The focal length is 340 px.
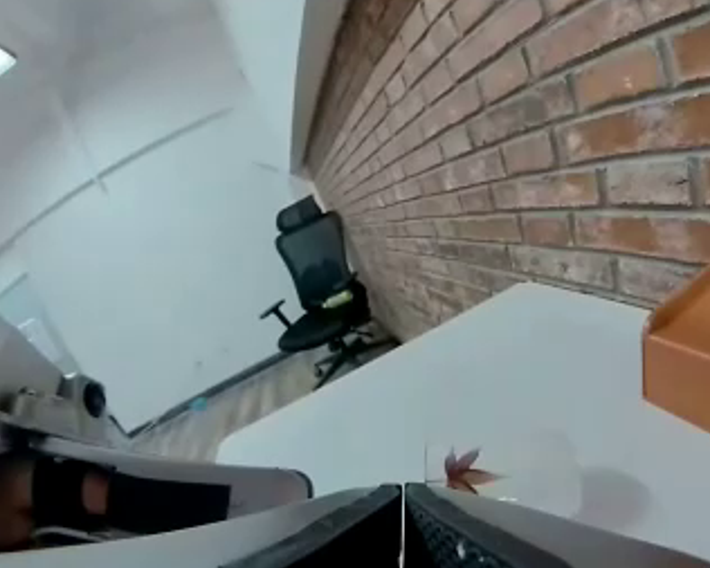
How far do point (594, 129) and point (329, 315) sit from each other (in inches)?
70.42

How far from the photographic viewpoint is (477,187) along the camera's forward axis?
599 millimetres

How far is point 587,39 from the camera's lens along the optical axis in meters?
0.269

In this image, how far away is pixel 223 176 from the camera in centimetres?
259.3

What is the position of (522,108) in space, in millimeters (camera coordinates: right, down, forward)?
(220, -245, 410)

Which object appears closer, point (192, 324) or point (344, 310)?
point (344, 310)

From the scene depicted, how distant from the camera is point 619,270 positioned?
0.353m

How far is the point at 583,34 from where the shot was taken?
0.893 ft

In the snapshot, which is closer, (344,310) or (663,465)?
(663,465)

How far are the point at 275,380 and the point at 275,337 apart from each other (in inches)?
15.27

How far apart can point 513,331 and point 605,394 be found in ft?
0.592

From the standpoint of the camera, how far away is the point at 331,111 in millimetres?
1284

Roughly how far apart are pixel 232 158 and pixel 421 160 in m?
2.232

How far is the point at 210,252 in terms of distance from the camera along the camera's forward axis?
2.658 m

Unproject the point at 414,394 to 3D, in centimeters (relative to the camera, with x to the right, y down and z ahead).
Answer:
(7.1, 13.4, 39.4)

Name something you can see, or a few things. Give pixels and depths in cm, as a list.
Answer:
- cup (542,472): 15.8 cm

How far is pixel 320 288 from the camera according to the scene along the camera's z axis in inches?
86.03

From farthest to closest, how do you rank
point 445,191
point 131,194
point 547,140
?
point 131,194 > point 445,191 > point 547,140
